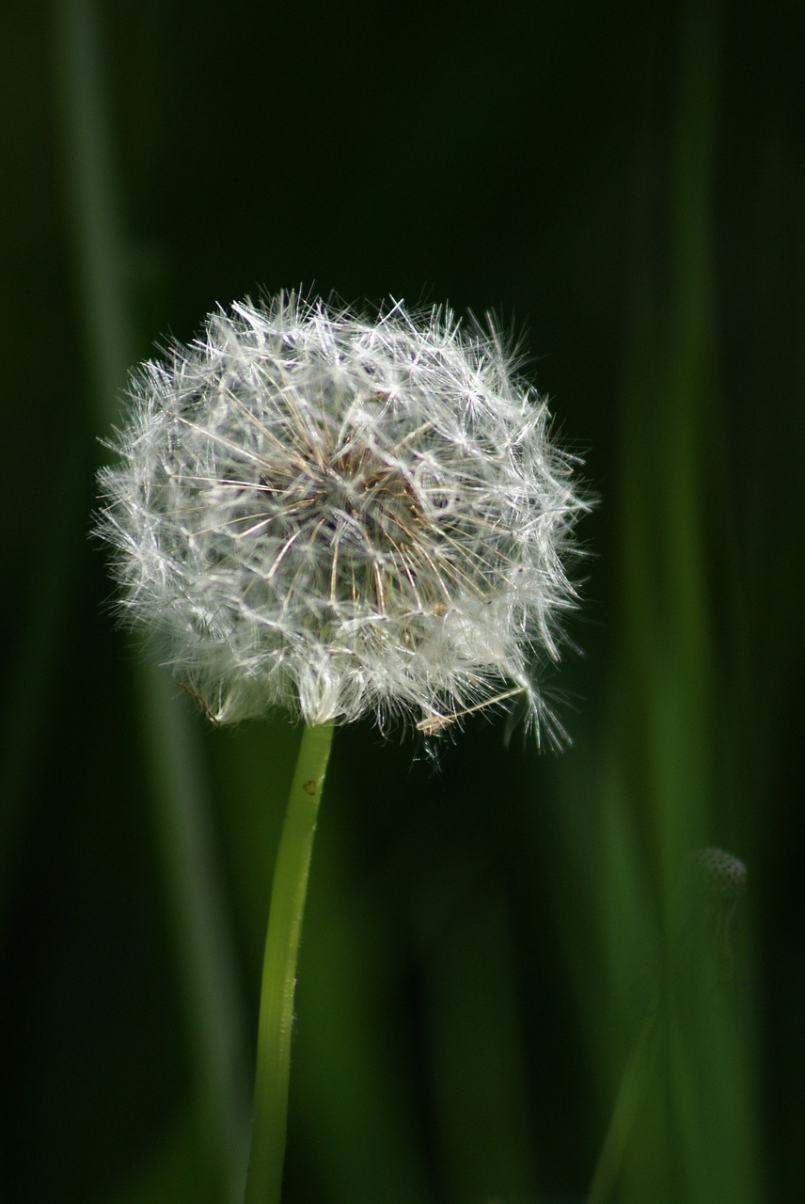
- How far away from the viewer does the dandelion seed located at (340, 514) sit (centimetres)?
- Approx. 11.0 cm.
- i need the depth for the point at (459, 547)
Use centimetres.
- Approx. 11.8 cm.
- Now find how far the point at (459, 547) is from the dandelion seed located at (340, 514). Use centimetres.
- Approx. 1.4 cm.
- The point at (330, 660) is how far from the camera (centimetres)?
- Approx. 10.7 cm.
